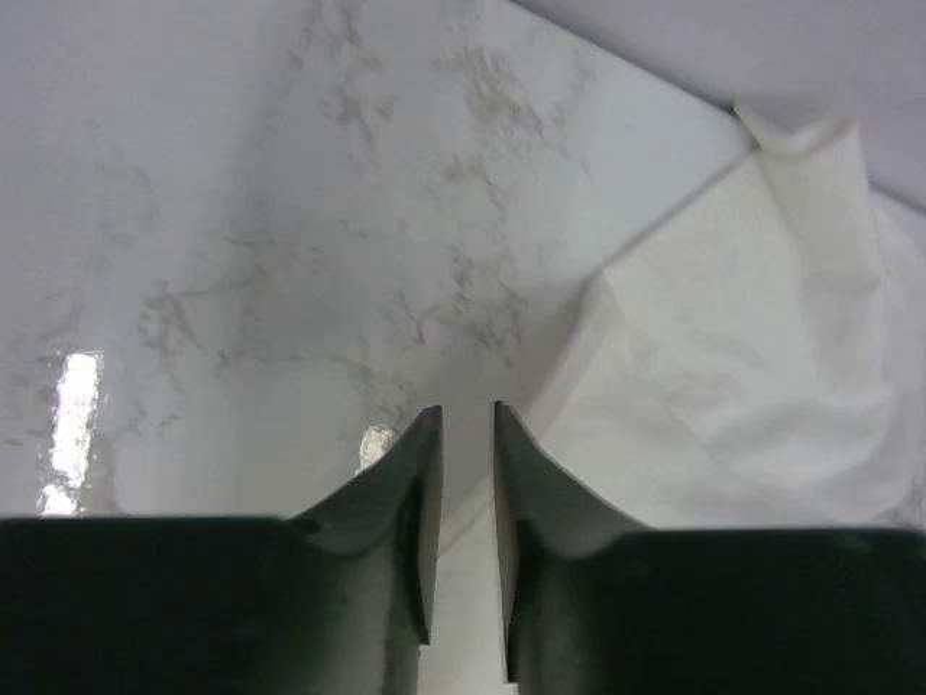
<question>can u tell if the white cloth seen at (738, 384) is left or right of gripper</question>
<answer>right</answer>
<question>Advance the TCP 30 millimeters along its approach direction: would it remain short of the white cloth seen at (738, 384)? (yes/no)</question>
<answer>yes</answer>
